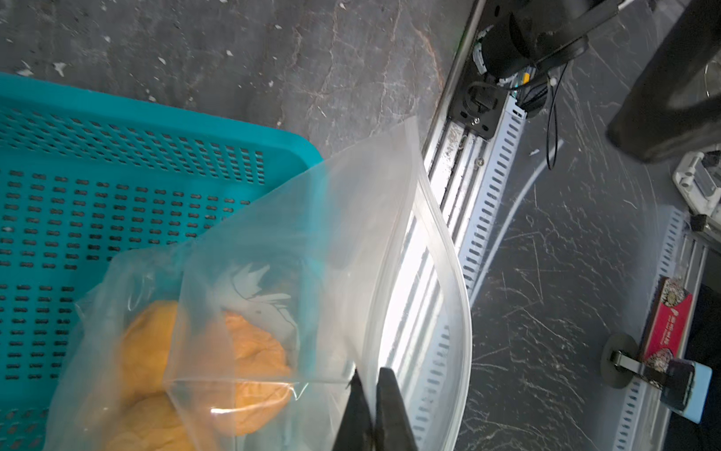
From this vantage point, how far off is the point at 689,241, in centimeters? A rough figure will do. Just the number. 51
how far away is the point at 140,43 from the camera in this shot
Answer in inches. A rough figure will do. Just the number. 12
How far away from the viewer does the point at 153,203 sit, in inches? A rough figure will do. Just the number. 12
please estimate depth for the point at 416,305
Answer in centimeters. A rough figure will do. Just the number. 37
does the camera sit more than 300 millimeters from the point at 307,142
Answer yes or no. No.
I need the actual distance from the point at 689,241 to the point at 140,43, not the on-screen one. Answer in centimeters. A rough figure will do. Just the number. 85
